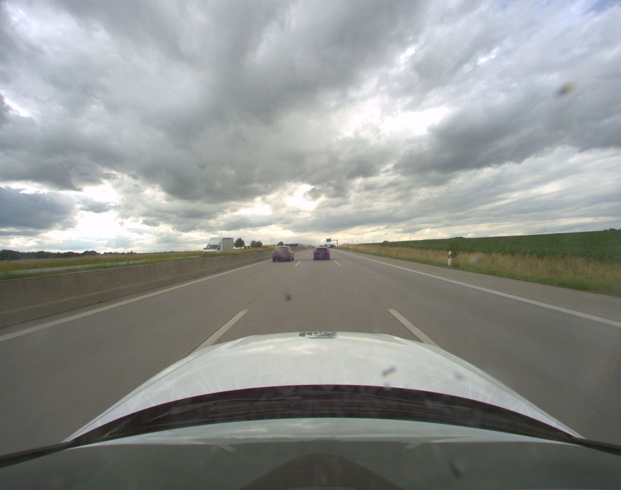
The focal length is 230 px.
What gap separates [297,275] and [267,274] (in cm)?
190

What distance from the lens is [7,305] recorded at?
15.4ft

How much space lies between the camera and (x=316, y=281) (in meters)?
9.89

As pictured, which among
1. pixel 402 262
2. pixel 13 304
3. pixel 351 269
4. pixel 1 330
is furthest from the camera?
pixel 402 262

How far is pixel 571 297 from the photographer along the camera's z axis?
635 cm

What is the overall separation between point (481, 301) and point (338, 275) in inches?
260

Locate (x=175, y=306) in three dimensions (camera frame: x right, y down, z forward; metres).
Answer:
(-3.61, 1.61, 5.99)

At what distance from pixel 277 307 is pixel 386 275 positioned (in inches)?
288

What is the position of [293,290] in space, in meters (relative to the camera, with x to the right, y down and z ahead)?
(-0.74, 1.59, 7.91)

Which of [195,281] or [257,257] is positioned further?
[257,257]

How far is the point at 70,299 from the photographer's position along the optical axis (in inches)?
230

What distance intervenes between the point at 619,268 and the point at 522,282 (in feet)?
32.8

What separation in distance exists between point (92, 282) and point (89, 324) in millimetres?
2584

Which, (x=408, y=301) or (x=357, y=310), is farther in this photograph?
(x=408, y=301)

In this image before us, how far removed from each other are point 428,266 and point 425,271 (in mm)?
3478

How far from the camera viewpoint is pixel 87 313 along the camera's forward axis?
5.53 m

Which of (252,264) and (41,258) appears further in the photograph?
(41,258)

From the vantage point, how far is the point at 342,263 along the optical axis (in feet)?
63.3

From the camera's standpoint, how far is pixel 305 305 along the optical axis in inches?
235

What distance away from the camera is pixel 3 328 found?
4545 millimetres

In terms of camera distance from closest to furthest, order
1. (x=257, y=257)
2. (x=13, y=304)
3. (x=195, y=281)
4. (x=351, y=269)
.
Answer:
(x=13, y=304) → (x=195, y=281) → (x=351, y=269) → (x=257, y=257)

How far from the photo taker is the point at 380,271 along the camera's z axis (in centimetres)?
1324

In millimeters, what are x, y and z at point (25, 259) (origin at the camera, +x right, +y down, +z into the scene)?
(-28528, 1549, 22889)
